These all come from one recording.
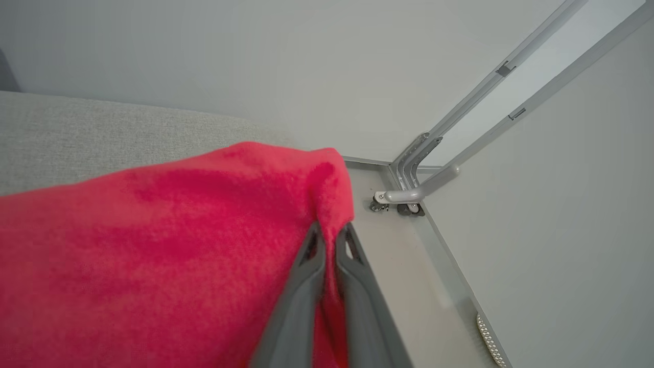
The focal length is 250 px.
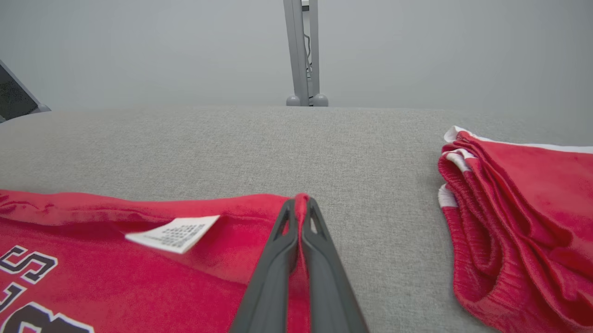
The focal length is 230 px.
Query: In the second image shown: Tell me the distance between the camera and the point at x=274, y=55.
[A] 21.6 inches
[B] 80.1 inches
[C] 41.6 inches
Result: A
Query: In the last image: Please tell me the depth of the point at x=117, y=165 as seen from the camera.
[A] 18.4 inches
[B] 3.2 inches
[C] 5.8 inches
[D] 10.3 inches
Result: D
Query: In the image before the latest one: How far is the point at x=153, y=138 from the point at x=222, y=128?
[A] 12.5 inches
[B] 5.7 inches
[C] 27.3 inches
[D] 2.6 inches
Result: D
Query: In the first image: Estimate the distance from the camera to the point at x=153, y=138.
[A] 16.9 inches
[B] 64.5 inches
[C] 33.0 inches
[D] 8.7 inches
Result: D
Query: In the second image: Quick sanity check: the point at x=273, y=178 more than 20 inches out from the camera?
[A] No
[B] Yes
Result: A
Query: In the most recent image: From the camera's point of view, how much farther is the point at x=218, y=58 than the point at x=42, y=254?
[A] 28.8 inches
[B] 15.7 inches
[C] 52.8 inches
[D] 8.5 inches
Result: B
